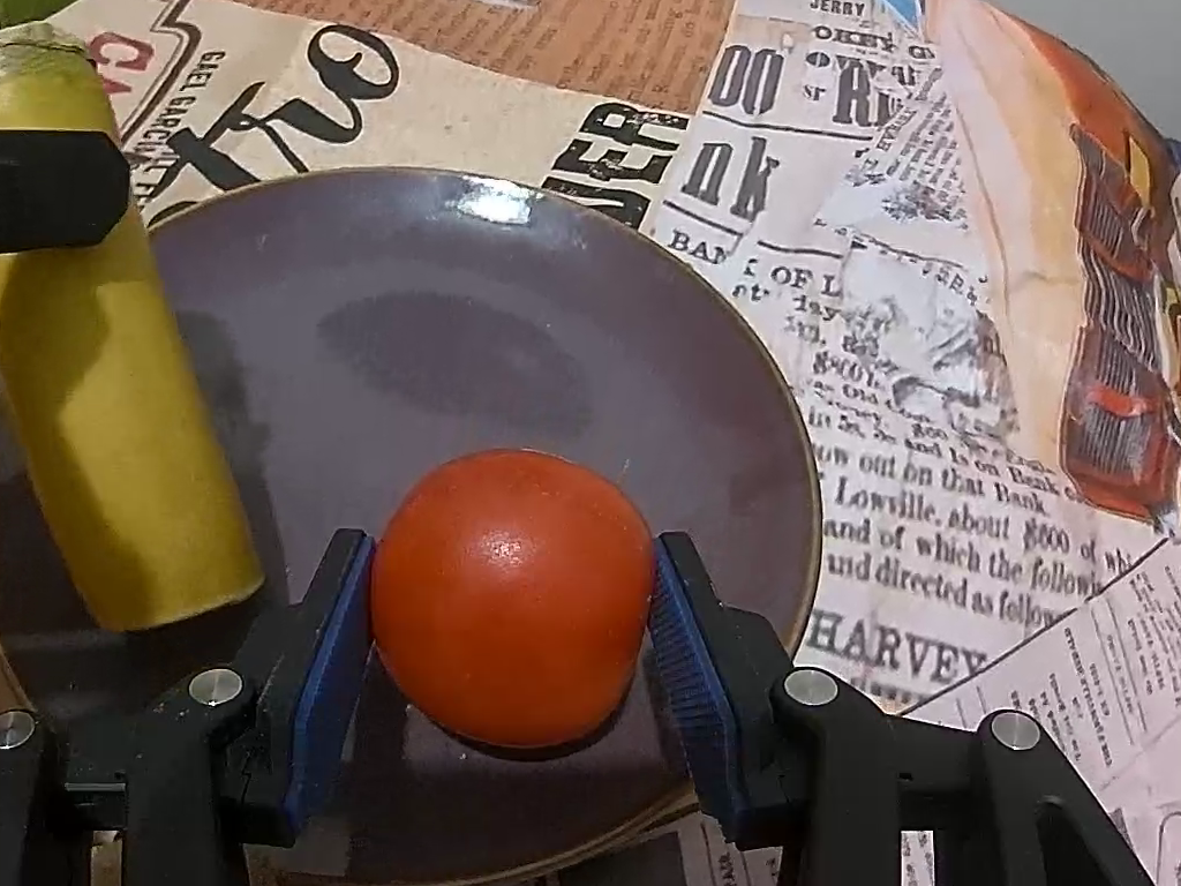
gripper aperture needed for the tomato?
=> ~4.3 cm.
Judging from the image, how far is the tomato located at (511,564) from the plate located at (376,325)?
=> ~10.5 cm.
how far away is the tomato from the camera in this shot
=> ~9.9 cm.
